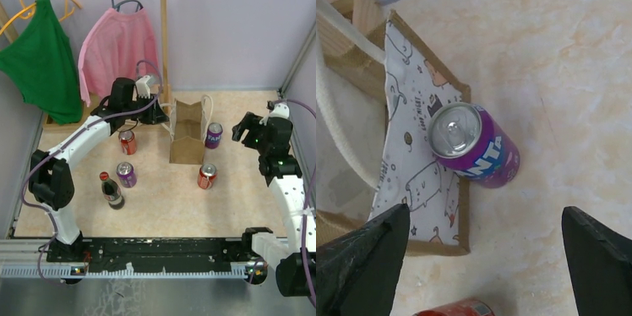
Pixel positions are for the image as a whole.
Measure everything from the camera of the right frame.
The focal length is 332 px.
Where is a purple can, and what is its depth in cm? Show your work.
Location: (478, 153)
Endpoints: (447, 167), (498, 125)
Apparent size = √((498 − 447)² + (167 − 125)²) = 66 px
Physical size ≈ 6.1 cm
Depth = focal length × physical size / apparent size = 332 × 6.1 / 66 = 30.7 cm
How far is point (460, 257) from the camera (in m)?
0.385
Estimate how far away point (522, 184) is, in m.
0.384
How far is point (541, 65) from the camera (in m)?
0.417
